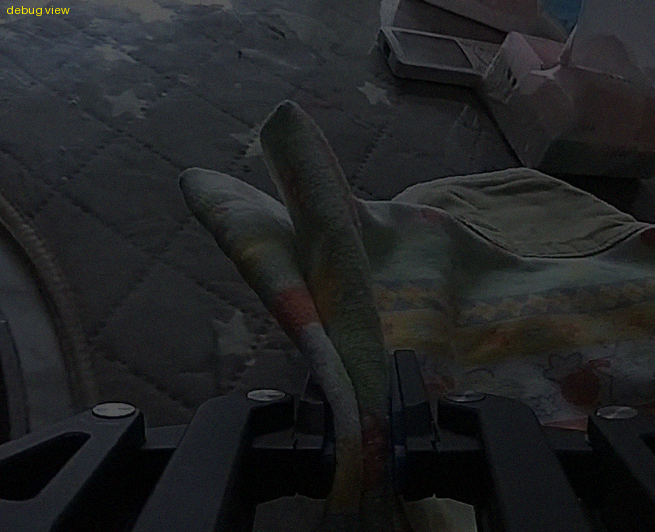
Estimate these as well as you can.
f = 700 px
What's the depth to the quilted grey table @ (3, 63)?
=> 33.4 centimeters
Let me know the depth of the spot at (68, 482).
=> 7.8 centimeters
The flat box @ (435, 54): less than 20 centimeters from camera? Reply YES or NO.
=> NO
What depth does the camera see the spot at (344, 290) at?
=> 15.7 centimeters
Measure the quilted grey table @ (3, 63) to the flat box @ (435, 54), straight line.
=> 28.4 centimeters
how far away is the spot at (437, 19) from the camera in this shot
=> 52.0 centimeters
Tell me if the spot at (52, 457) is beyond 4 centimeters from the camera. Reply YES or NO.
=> YES
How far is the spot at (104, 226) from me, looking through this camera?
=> 29.5 centimeters
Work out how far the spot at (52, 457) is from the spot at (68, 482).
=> 1.1 centimeters
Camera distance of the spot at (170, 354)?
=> 26.7 centimeters
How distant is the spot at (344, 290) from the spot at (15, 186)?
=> 20.0 centimeters
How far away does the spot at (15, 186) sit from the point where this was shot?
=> 29.0 centimeters
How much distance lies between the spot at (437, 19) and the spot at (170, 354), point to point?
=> 37.1 centimeters
